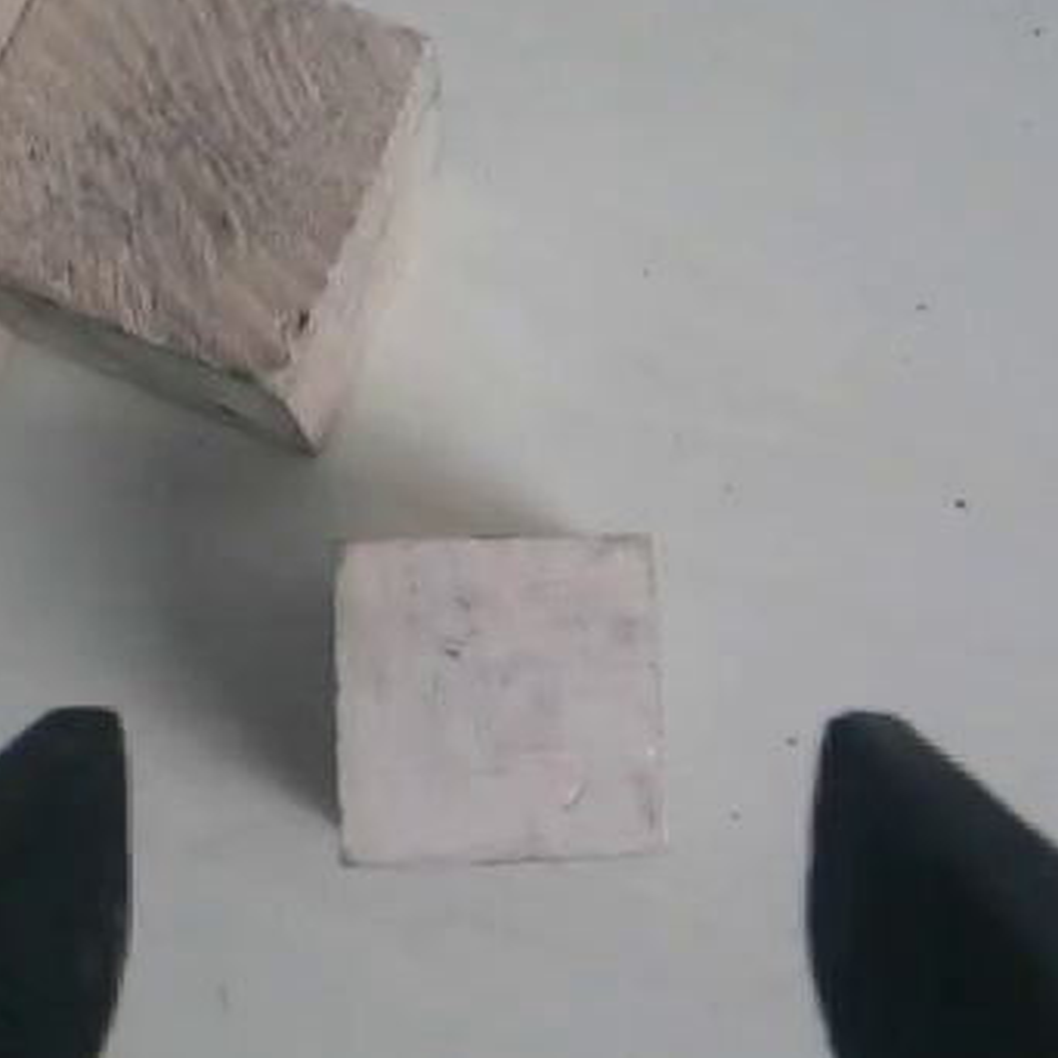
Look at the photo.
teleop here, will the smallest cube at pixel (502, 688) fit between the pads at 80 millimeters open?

yes

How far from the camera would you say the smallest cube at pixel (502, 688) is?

7.1 inches

